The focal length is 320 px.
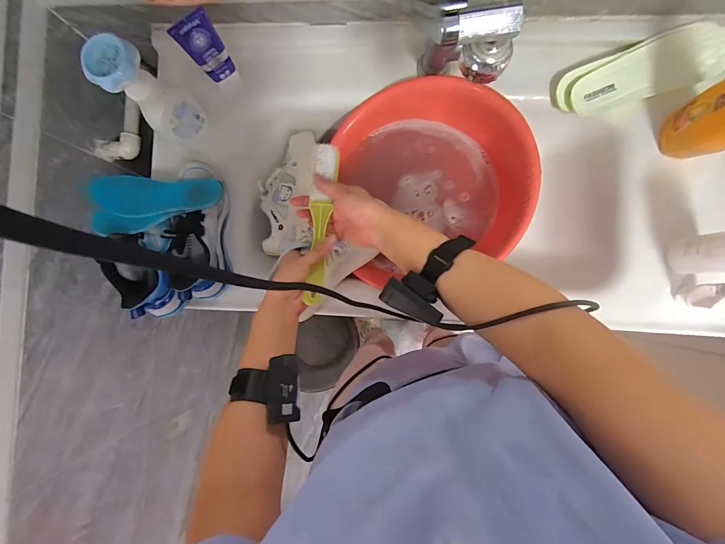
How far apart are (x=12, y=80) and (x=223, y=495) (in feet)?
2.316

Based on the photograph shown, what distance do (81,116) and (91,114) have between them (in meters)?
0.021

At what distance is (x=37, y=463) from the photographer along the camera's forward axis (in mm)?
565

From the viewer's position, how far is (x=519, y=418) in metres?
0.256

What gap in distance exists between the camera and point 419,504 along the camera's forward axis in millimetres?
217

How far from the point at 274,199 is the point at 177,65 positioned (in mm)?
322

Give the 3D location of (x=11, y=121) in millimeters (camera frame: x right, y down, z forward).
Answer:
(-561, -240, 516)

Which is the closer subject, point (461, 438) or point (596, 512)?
point (596, 512)

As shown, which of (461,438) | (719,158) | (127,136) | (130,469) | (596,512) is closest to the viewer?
(596,512)

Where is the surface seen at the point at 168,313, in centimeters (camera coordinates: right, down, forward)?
(-32.7, 7.0, 54.4)

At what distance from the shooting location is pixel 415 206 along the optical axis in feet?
1.985

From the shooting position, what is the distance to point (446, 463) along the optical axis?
244 millimetres

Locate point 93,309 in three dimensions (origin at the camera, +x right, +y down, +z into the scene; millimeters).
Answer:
(-570, 80, 686)

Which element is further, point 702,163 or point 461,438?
point 702,163

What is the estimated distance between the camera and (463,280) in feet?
1.077

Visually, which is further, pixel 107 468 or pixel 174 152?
pixel 107 468

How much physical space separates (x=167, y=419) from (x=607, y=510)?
3.498 feet

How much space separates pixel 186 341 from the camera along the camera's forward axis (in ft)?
3.326

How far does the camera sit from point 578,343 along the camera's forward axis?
26.3 cm

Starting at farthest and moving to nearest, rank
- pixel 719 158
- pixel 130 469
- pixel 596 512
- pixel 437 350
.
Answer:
1. pixel 130 469
2. pixel 719 158
3. pixel 437 350
4. pixel 596 512

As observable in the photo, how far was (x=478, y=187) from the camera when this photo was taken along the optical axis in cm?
60.2

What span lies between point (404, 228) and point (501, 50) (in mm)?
196

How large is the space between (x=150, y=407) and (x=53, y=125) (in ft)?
2.235
